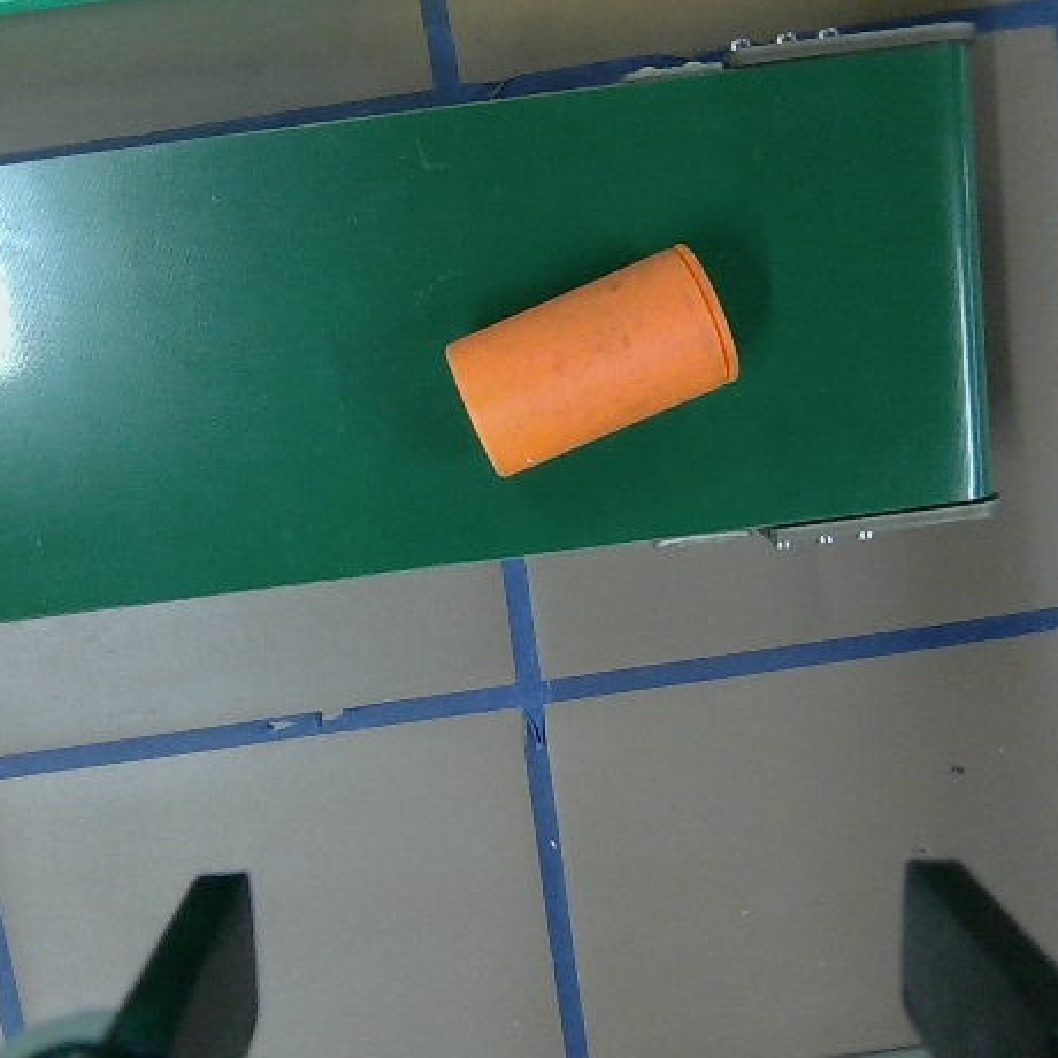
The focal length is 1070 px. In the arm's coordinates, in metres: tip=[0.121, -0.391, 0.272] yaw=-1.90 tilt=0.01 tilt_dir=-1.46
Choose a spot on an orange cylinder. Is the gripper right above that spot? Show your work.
Orange cylinder: at (633, 343)
Where the gripper would land: (519, 572)
Offset right in the image ≈ 0.033 m
Offset up in the image ≈ 0.088 m
Image right, in the arm's axes = (cos(yaw), sin(yaw)) = (cos(-1.90), sin(-1.90)) = (-0.323, -0.946)
Image up, in the arm's axes = (-sin(yaw), cos(yaw)) = (0.946, -0.323)
Move = offset right × image right + offset up × image up = 0.033 × (-0.323, -0.946) + 0.088 × (0.946, -0.323) = (0.073, -0.060) m
Target = tip + move = (0.121, -0.391) + (0.073, -0.060) = (0.194, -0.451) m
Length of the move = √(0.073² + (-0.060)²) = 0.094 m
Lined up (within 0.02 m)? 0.094 ≥ 0.02, so no
